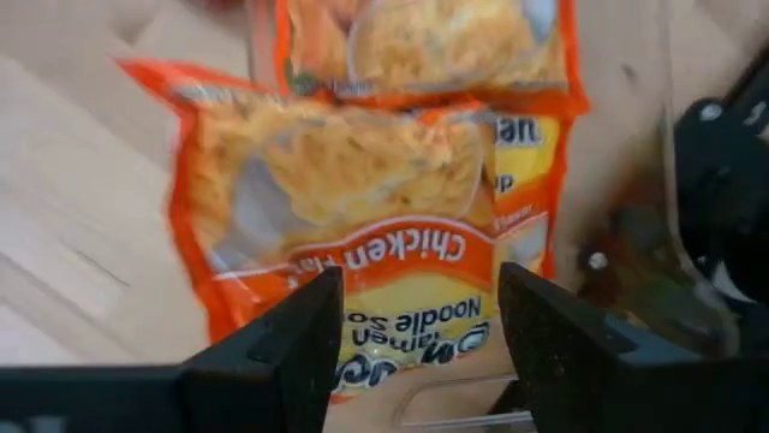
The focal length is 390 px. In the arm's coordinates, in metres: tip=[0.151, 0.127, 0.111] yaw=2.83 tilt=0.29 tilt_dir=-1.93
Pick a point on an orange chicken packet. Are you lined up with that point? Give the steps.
Orange chicken packet: pixel (359, 217)
Going straight down, the gripper lands at: (411, 261)
Error right in the image: about -0.019 m
Error up in the image: about 0.017 m
Image right, in the arm's axes = (cos(yaw), sin(yaw)) = (cos(2.83), sin(2.83)) = (-0.952, 0.307)
Image up, in the arm's axes = (-sin(yaw), cos(yaw)) = (-0.307, -0.952)
Move = error right * image right + error up * image up = -0.019 * (-0.952, 0.307) + 0.017 * (-0.307, -0.952) = (0.013, -0.022) m
New position = tip + move = (0.151, 0.127) + (0.013, -0.022) = (0.164, 0.105) m
Distance to move = sqrt(0.013^2 + (-0.022)^2) = 0.026 m
Lined up (within 0.02 m)? 0.026 >= 0.02, so no
